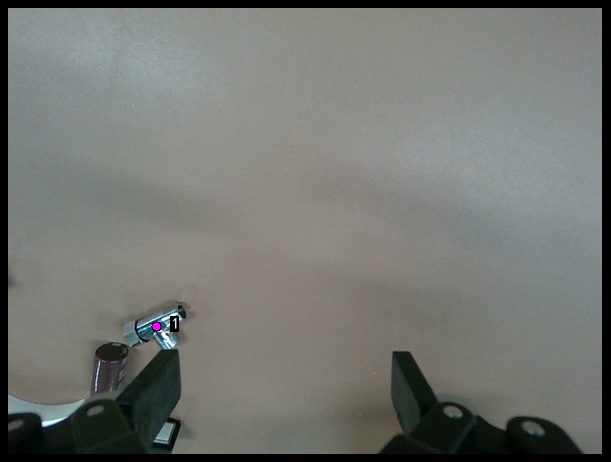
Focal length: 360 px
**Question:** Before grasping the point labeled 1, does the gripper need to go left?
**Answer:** Yes.

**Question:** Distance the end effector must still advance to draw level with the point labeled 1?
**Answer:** Roughly 17.4 centimeters.

